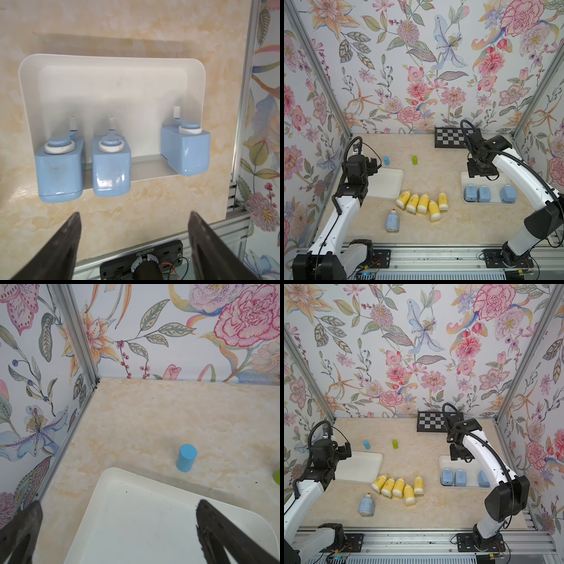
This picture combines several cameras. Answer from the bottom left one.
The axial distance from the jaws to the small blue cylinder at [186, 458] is 0.16 m.
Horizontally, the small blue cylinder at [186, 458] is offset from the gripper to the right.
